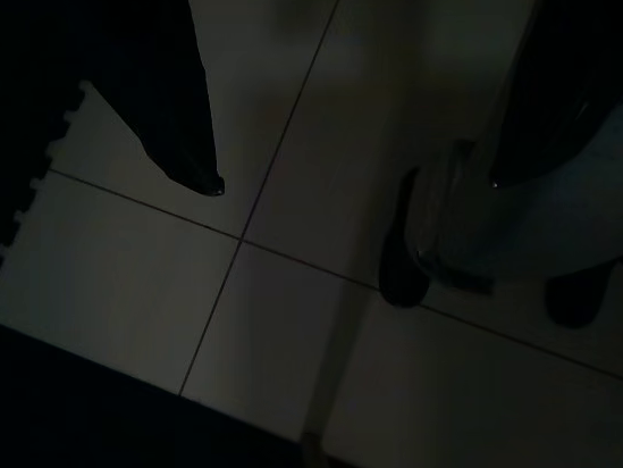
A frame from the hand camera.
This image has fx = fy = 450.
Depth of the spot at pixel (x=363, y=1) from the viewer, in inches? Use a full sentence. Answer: From the viewpoint of this photo, the spot at pixel (x=363, y=1) is 27.2 in away.
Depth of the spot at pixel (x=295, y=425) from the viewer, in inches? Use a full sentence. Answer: From the viewpoint of this photo, the spot at pixel (x=295, y=425) is 24.2 in away.
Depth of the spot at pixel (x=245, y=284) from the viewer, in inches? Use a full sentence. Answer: From the viewpoint of this photo, the spot at pixel (x=245, y=284) is 25.6 in away.
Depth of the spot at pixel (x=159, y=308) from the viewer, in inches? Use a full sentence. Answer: From the viewpoint of this photo, the spot at pixel (x=159, y=308) is 26.0 in away.
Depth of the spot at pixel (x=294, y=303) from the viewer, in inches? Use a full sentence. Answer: From the viewpoint of this photo, the spot at pixel (x=294, y=303) is 25.2 in away.
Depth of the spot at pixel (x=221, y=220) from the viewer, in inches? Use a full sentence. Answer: From the viewpoint of this photo, the spot at pixel (x=221, y=220) is 26.3 in away.
